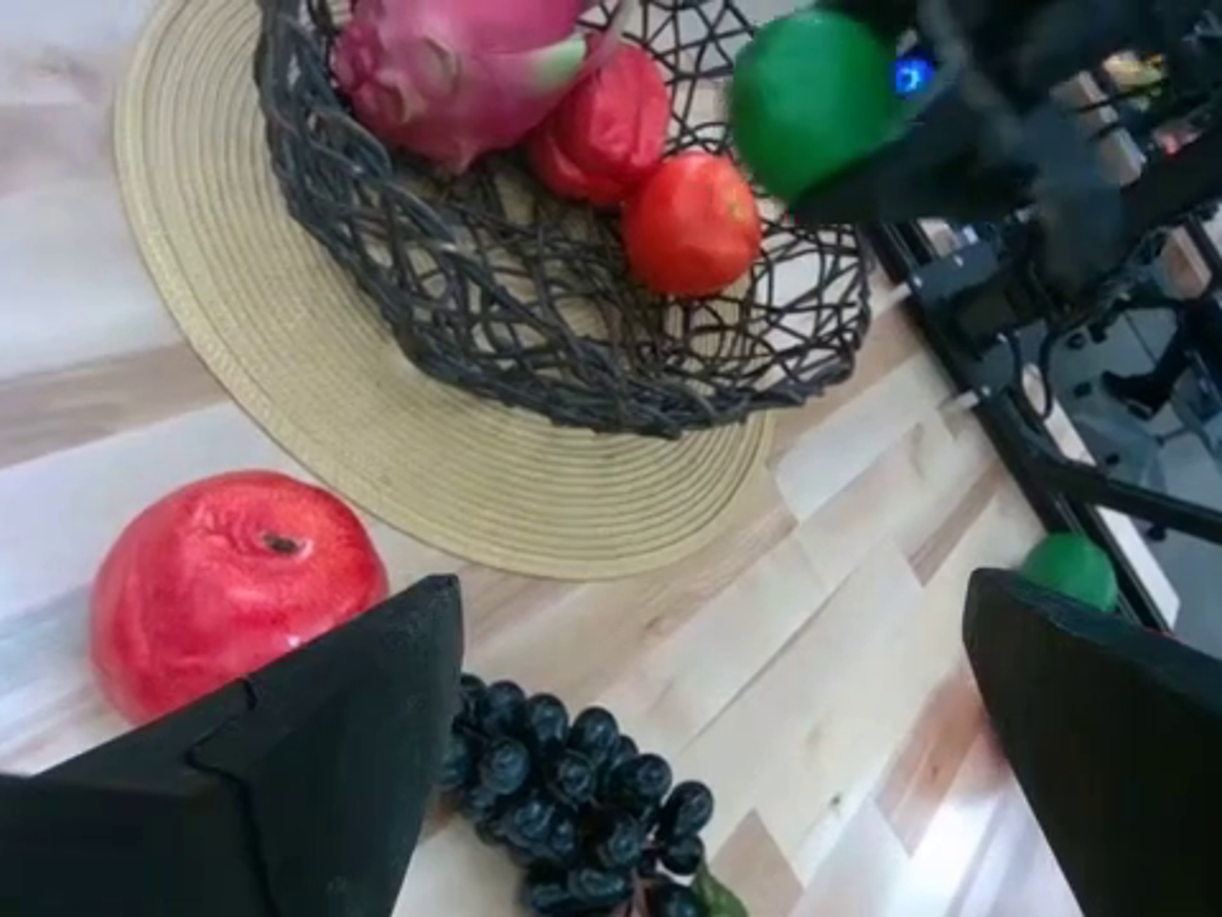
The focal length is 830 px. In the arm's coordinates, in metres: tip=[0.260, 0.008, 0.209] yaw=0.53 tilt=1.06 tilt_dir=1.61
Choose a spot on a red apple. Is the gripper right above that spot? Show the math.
Red apple: pixel (243, 564)
Going straight down, the gripper lands at: (215, 803)
Error right in the picture ≈ -0.027 m (as if seen from straight overhead; perspective puts the point's pixel right of the landing spot)
Error up in the picture ≈ 0.049 m
Picture right, in the arm's axes = (cos(yaw), sin(yaw)) = (cos(0.53), sin(0.53)) = (0.863, 0.506)
Picture up, in the arm's axes = (-sin(yaw), cos(yaw)) = (-0.506, 0.863)
Move = error right × picture right + error up × picture up = -0.027 × (0.863, 0.506) + 0.049 × (-0.506, 0.863) = (-0.048, 0.029) m
Target = tip + move = (0.260, 0.008) + (-0.048, 0.029) = (0.212, 0.037) m
Length of the move = √((-0.048)² + 0.029²) = 0.056 m
Lined up (within 0.02 m)? 0.056 ≥ 0.02, so no
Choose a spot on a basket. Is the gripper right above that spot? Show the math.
Basket: pixel (487, 291)
Going straight down, the gripper lands at: (215, 803)
Error right in the picture ≈ 0.016 m
Error up in the picture ≈ 0.145 m
Picture right, in the arm's axes = (cos(yaw), sin(yaw)) = (cos(0.53), sin(0.53)) = (0.863, 0.506)
Picture up, in the arm's axes = (-sin(yaw), cos(yaw)) = (-0.506, 0.863)
Move = error right × picture right + error up × picture up = 0.016 × (0.863, 0.506) + 0.145 × (-0.506, 0.863) = (-0.060, 0.133) m
Target = tip + move = (0.260, 0.008) + (-0.060, 0.133) = (0.200, 0.141) m
Length of the move = √((-0.060)² + 0.133²) = 0.146 m
Lined up (within 0.02 m)? 0.146 ≥ 0.02, so no
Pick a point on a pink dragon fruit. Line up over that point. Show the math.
Pink dragon fruit: pixel (454, 67)
Going straight down, the gripper lands at: (215, 803)
Error right in the picture ≈ 0.001 m
Error up in the picture ≈ 0.277 m
Picture right, in the arm's axes = (cos(yaw), sin(yaw)) = (cos(0.53), sin(0.53)) = (0.863, 0.506)
Picture up, in the arm's axes = (-sin(yaw), cos(yaw)) = (-0.506, 0.863)
Move = error right × picture right + error up × picture up = 0.001 × (0.863, 0.506) + 0.277 × (-0.506, 0.863) = (-0.139, 0.240) m
Target = tip + move = (0.260, 0.008) + (-0.139, 0.240) = (0.121, 0.248) m
Length of the move = √((-0.139)² + 0.240²) = 0.277 m
Lined up to begin with (within 0.02 m)? 0.277 ≥ 0.02, so no
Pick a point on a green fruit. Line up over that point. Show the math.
Green fruit: pixel (815, 105)
Going straight down, the gripper lands at: (215, 803)
Error right in the picture ≈ 0.094 m
Error up in the picture ≈ 0.221 m
Picture right, in the arm's axes = (cos(yaw), sin(yaw)) = (cos(0.53), sin(0.53)) = (0.863, 0.506)
Picture up, in the arm's axes = (-sin(yaw), cos(yaw)) = (-0.506, 0.863)
Move = error right × picture right + error up × picture up = 0.094 × (0.863, 0.506) + 0.221 × (-0.506, 0.863) = (-0.031, 0.238) m
Target = tip + move = (0.260, 0.008) + (-0.031, 0.238) = (0.229, 0.246) m
Length of the move = √((-0.031)² + 0.238²) = 0.240 m
Lined up to begin with (within 0.02 m)? 0.240 ≥ 0.02, so no
